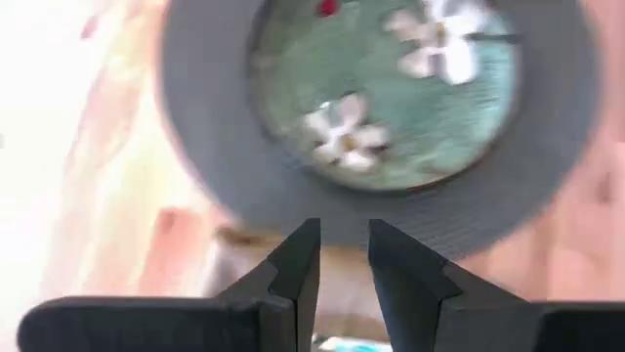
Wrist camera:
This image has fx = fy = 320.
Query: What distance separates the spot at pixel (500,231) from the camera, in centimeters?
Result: The camera is 24.9 centimeters from the spot at pixel (500,231).
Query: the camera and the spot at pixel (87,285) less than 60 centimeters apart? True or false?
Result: True
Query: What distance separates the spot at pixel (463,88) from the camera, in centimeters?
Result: The depth is 27.0 centimeters.
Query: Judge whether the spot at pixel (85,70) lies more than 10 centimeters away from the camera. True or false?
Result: True
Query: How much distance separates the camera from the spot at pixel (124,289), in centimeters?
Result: 24.7 centimeters, roughly.
